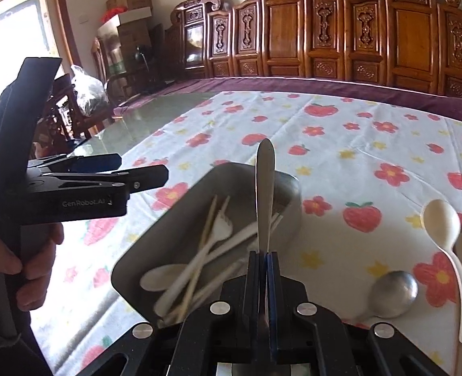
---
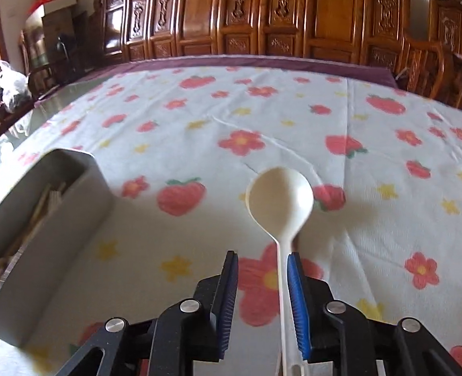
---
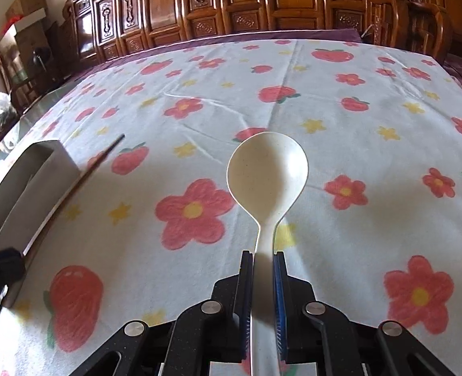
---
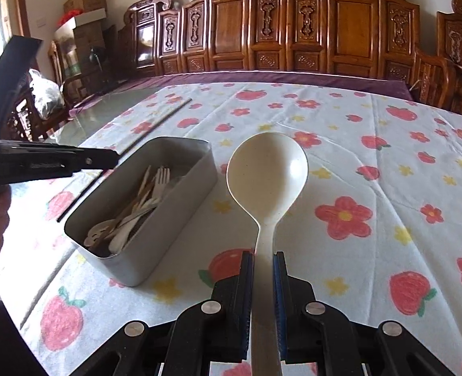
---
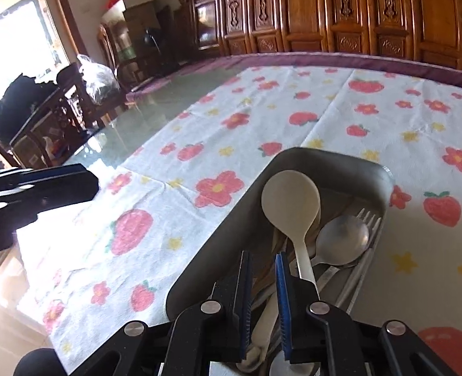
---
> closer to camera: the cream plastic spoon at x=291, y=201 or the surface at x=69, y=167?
surface at x=69, y=167
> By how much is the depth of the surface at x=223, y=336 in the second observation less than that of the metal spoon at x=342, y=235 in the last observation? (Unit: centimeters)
12.2
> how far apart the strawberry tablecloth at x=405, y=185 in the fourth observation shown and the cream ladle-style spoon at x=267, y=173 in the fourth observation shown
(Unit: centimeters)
24.7
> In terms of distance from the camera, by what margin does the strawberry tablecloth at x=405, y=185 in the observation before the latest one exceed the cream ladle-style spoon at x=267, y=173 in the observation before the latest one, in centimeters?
11.8
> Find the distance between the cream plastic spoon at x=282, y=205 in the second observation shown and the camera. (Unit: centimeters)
20.0
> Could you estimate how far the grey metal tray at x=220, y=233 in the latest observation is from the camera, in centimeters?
20.4
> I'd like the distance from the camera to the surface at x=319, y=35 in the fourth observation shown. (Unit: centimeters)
103.9
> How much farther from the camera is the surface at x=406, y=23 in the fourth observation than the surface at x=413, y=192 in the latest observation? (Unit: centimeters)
56.0
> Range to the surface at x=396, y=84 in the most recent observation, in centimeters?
41.7
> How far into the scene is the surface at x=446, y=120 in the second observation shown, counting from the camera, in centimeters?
32.3
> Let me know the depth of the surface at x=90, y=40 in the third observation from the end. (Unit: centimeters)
131.7
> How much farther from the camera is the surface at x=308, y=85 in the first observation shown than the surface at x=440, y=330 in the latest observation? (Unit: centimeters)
94.6
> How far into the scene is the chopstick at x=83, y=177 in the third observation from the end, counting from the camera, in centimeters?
27.3
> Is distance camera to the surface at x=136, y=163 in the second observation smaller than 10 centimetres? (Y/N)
N
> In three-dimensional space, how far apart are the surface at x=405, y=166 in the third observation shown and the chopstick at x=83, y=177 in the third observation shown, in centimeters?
35.5
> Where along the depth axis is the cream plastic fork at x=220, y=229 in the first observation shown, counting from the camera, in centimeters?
29.0
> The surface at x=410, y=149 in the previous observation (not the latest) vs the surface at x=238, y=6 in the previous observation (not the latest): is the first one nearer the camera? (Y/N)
Y
